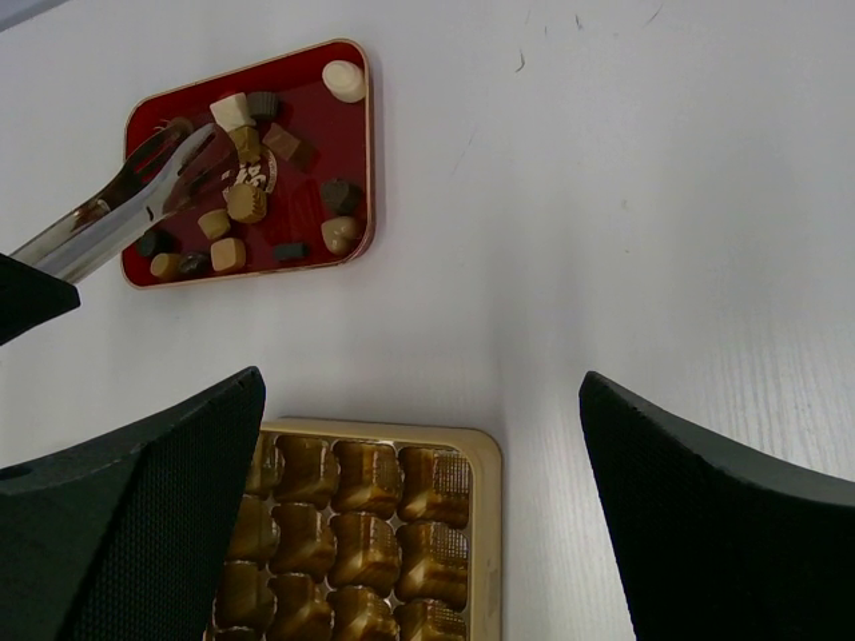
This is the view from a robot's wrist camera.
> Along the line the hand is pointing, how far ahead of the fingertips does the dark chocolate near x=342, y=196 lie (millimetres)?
Something like 217 millimetres.
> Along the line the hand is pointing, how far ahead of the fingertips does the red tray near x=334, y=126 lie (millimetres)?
Something like 280 millimetres.
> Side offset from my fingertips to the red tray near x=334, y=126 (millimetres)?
Approximately 70 millimetres to the left.
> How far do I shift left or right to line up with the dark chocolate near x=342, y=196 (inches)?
Around 2.3 inches to the left.
